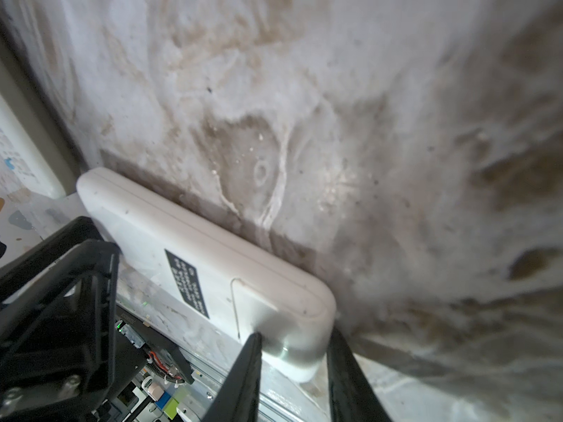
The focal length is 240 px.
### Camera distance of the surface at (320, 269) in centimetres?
8.0 centimeters

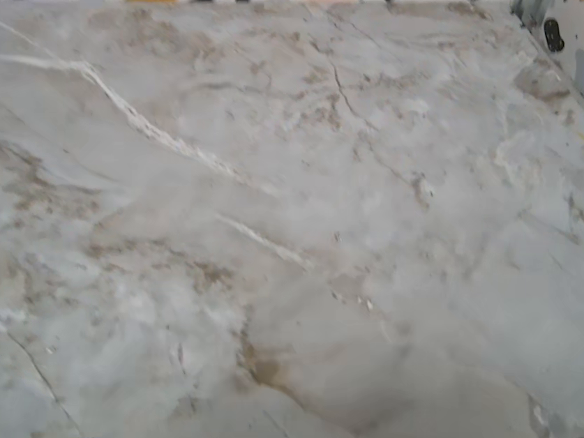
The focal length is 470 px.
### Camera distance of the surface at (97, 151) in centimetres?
33.1 centimeters

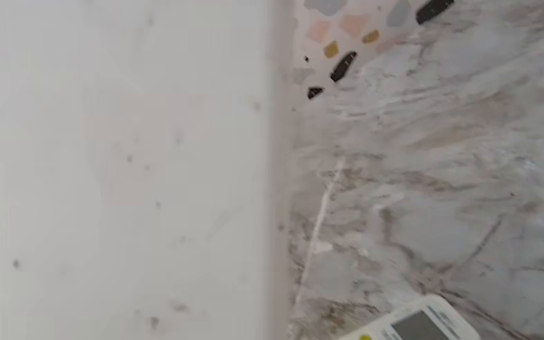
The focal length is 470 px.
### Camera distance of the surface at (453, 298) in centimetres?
38.6 centimeters

